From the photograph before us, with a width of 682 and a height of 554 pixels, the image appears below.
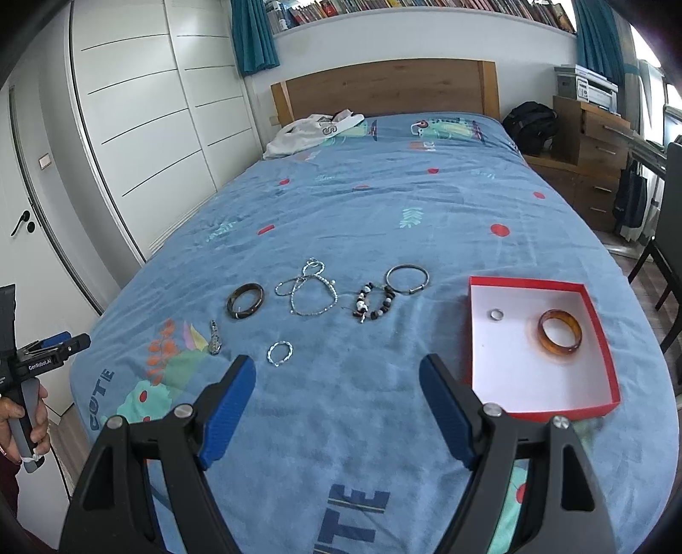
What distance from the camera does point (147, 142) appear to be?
3.038ft

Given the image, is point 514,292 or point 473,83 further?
point 473,83

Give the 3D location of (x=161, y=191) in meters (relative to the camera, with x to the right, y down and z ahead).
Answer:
(-0.929, -0.505, 1.093)

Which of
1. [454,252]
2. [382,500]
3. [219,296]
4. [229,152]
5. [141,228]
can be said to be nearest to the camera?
[382,500]

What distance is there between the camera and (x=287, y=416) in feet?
0.93

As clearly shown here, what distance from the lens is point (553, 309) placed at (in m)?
0.29

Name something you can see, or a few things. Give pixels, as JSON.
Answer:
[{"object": "small ring", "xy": [496, 314]}, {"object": "red tray", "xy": [597, 341]}]

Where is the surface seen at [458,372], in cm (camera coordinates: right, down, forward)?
(14.4, 10.1, 27.6)

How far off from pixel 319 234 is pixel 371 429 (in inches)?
16.69

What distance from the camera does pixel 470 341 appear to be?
28.6 cm

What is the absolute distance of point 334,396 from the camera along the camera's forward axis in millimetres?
291

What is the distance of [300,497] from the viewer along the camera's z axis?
0.686ft

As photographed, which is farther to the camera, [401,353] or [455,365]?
[401,353]

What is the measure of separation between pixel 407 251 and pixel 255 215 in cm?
48.2

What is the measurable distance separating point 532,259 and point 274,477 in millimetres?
524

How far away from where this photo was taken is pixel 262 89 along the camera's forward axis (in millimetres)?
1554

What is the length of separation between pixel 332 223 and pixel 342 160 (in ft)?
1.83

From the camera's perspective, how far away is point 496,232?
465mm
